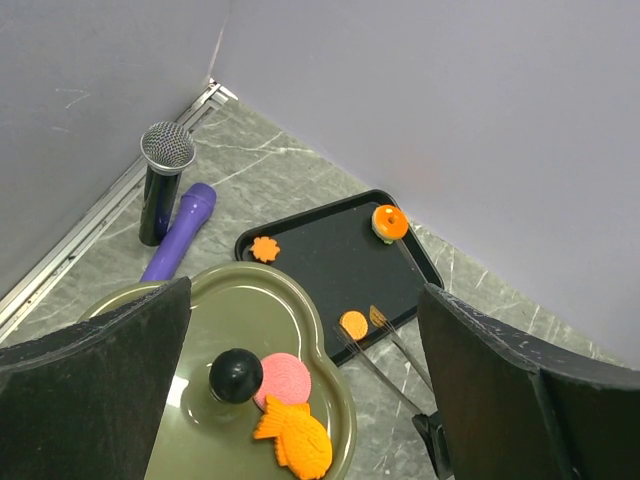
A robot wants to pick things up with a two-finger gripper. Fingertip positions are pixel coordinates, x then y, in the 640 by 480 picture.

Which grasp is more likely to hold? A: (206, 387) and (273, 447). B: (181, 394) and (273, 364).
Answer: B

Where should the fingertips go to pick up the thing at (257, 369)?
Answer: [[201, 349], [259, 415]]

